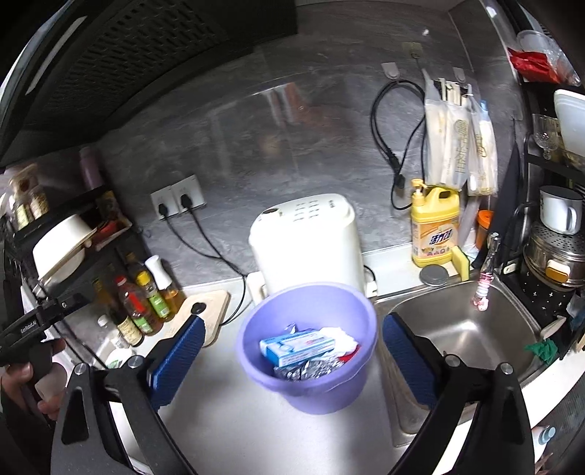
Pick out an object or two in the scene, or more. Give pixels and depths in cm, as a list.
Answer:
- blue-white carton (298, 345): 32.2 cm
- sink (464, 329): 48.2 cm

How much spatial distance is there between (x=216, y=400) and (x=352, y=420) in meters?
0.27

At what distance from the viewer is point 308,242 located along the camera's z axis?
36.2cm

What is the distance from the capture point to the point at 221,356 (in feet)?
1.59

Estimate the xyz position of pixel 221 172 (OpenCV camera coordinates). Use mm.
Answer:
(-187, -203, 541)

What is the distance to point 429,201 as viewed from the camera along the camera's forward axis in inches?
18.76

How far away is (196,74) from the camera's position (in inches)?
15.76

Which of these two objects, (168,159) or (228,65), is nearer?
(228,65)

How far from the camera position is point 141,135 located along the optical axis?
1.586 ft

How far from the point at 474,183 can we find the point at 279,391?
61.8 cm

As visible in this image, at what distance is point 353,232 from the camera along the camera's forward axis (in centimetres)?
38.2

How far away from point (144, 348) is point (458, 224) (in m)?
1.02

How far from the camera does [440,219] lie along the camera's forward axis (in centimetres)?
47.6

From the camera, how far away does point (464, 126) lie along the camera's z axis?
0.35m

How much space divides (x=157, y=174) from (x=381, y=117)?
62.4 cm

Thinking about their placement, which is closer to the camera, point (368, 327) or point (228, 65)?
point (368, 327)

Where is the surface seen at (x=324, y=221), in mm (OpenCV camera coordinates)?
(51, -48, 365)

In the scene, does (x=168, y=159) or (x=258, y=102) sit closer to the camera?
(x=258, y=102)
